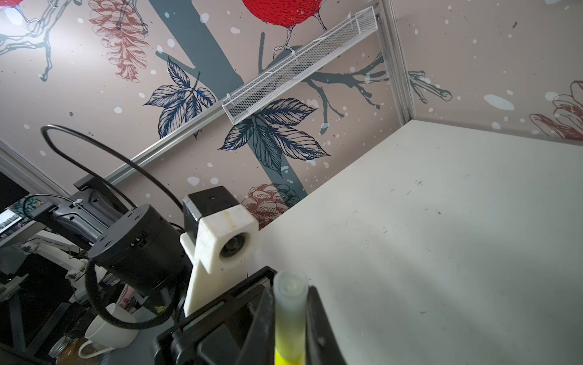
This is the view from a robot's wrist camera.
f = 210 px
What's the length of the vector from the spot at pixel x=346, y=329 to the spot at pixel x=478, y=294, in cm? 20.3
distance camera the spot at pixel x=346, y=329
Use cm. 35.8
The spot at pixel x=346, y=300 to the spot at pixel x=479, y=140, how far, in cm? 48.2
